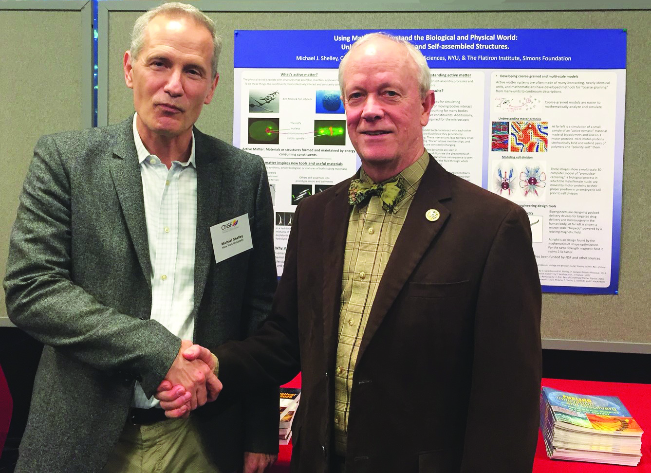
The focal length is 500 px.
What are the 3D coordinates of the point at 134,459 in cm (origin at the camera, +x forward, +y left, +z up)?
(129, 49, -57)

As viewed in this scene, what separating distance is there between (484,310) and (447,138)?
1.15m

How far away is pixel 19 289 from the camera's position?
47.4 inches

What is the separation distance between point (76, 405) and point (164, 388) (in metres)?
0.24

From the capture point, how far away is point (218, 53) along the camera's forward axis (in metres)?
1.45

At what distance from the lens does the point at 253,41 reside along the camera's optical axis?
84.6 inches

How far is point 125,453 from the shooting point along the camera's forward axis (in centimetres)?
129

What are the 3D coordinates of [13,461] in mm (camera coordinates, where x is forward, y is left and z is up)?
(2580, 1605, -1160)

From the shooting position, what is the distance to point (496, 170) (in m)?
2.07

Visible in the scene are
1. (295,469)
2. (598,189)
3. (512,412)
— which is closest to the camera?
(512,412)

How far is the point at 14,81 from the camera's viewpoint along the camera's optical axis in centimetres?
222

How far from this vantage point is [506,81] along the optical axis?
205 cm

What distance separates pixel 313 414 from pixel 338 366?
0.14 meters

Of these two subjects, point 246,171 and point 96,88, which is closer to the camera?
point 246,171

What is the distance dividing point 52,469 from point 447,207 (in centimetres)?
115

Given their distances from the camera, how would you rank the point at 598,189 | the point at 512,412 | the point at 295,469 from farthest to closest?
the point at 598,189 > the point at 295,469 > the point at 512,412

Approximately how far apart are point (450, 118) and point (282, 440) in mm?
1400

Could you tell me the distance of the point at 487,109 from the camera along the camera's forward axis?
2.06 metres

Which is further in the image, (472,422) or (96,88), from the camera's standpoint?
(96,88)

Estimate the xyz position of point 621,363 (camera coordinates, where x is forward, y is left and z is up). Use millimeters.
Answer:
(2320, -1371, -590)

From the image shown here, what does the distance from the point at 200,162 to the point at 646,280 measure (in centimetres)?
179

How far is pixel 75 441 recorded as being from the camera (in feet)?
4.00

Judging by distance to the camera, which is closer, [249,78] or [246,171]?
[246,171]
